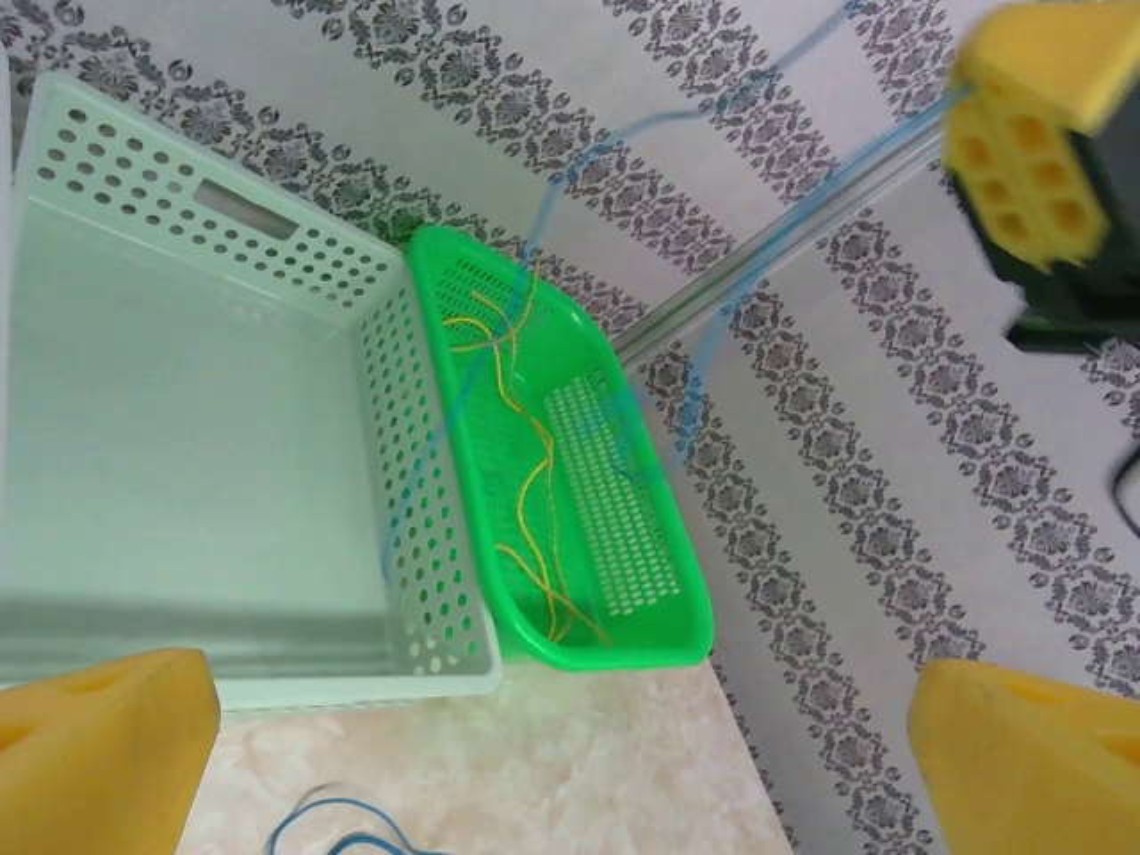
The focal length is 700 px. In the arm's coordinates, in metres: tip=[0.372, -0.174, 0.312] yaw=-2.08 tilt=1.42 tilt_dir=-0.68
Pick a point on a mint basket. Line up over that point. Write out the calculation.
Mint basket: pixel (419, 483)
Going straight down, the gripper lands: below the image
Gap right in the image ≈ 0.108 m
Gap up in the image ≈ 0.291 m
Image right, in the arm's axes = (cos(yaw), sin(yaw)) = (cos(-2.08), sin(-2.08)) = (-0.487, -0.873)
Image up, in the arm's axes = (-sin(yaw), cos(yaw)) = (0.873, -0.487)
Move = gap right × image right + gap up × image up = 0.108 × (-0.487, -0.873) + 0.291 × (0.873, -0.487) = (0.201, -0.236) m
Target = tip + move = (0.372, -0.174) + (0.201, -0.236) = (0.573, -0.410) m
Length of the move = √(0.201² + (-0.236)²) = 0.310 m
Lined up before the move (within 0.02 m)? 0.310 ≥ 0.02, so no
